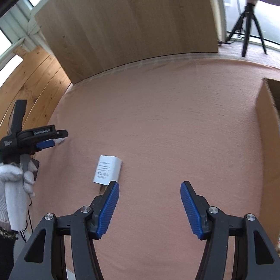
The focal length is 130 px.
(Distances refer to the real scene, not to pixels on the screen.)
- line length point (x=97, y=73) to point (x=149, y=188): 41.7 centimeters
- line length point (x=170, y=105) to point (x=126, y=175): 14.2 centimeters
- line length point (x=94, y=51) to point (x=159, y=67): 22.5 centimeters
